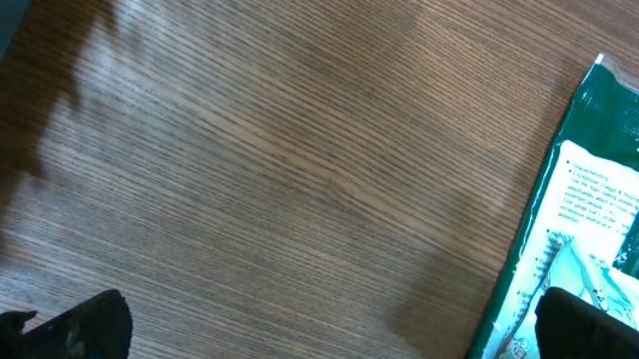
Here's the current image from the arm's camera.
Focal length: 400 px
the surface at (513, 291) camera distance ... 0.193 metres
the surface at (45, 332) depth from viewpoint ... 0.074 metres
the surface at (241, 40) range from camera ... 0.181 metres
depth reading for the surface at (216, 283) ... 0.187 metres
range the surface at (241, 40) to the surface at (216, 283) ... 0.113 metres
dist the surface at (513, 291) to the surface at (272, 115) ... 0.147 metres
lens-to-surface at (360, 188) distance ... 0.191 metres
